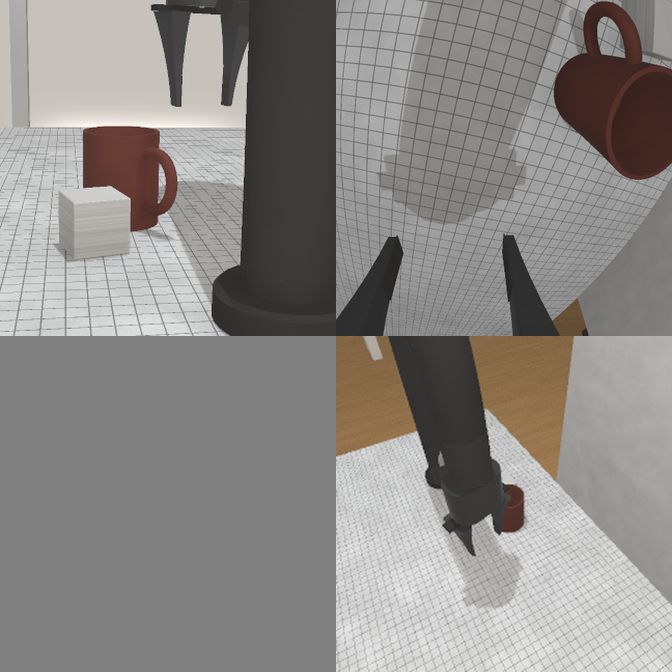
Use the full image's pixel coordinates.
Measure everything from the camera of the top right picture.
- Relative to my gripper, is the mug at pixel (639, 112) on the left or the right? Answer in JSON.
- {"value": "right"}
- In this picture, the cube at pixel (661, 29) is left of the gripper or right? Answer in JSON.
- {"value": "right"}
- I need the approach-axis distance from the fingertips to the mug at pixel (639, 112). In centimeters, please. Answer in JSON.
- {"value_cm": 6.5}
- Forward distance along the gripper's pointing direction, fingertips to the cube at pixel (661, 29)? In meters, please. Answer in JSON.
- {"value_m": 0.051}
